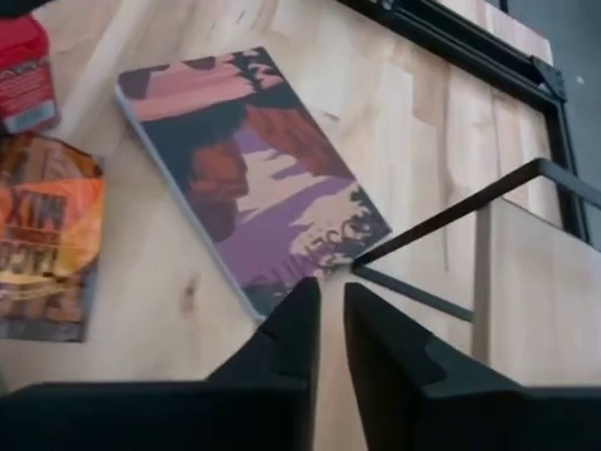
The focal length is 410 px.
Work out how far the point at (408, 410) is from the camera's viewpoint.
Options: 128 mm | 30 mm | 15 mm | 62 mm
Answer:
62 mm
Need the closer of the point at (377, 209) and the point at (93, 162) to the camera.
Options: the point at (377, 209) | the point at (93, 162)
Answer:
the point at (93, 162)
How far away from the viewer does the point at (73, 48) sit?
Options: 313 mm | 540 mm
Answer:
313 mm
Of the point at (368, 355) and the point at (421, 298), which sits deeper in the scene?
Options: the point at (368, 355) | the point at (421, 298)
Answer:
the point at (421, 298)
